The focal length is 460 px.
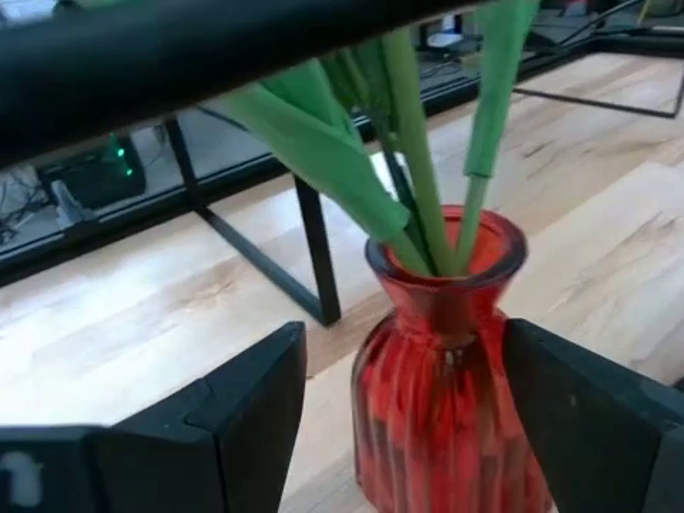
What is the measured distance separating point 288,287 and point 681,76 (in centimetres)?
53.4

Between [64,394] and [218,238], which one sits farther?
[218,238]

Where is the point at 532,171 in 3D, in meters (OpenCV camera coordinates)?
(0.156, -0.070, 0.371)

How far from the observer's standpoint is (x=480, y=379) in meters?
0.12

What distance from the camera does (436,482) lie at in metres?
0.12

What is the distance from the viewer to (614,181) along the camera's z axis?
0.34m

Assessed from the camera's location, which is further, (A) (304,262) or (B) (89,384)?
(A) (304,262)

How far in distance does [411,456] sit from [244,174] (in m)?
0.34

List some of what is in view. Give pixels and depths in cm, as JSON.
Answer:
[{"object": "vase", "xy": [438, 385], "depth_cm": 11.7}]

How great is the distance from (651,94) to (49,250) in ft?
1.94

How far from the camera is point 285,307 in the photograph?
0.27 m

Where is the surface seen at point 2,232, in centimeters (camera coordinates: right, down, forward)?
(-176.1, -12.1, 246.8)

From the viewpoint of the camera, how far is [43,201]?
8.736ft

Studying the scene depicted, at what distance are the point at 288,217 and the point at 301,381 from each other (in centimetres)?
27.5

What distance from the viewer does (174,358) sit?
251mm

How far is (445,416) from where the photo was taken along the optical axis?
0.12 m

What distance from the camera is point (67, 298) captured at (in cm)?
31.6

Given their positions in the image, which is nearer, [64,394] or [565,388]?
[565,388]
